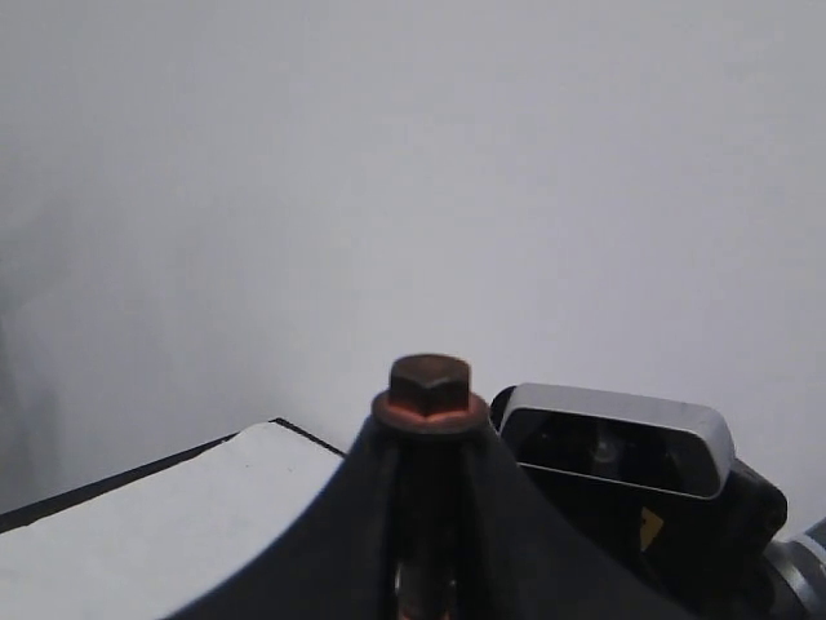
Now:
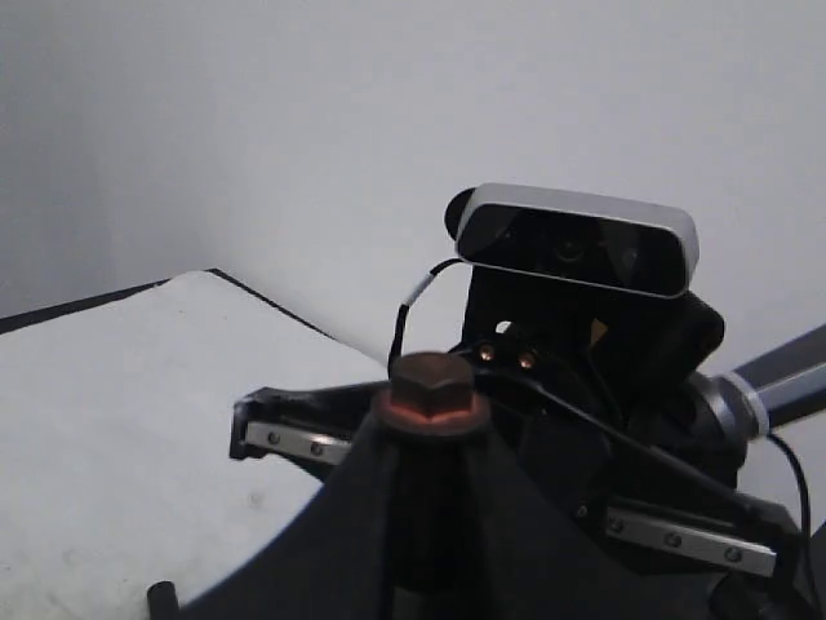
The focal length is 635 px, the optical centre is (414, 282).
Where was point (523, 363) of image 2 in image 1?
hidden
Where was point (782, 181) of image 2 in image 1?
out of view
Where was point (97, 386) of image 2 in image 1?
[169, 549]
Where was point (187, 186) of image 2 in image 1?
[254, 342]
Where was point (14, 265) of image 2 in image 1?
[96, 425]
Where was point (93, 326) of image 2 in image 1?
[166, 486]
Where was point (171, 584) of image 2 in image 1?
out of view
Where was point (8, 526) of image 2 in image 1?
out of view
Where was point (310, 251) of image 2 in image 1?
hidden
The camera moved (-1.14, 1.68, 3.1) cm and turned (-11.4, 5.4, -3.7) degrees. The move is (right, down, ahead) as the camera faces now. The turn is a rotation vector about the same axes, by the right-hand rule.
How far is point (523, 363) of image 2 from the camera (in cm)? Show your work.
Match in image 1: hidden, so can't triangulate
Depth by eye ≈ 18.8 cm
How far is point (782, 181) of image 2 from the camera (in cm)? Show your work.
Match in image 1: out of view, so can't triangulate
Depth by eye ≈ 59.9 cm
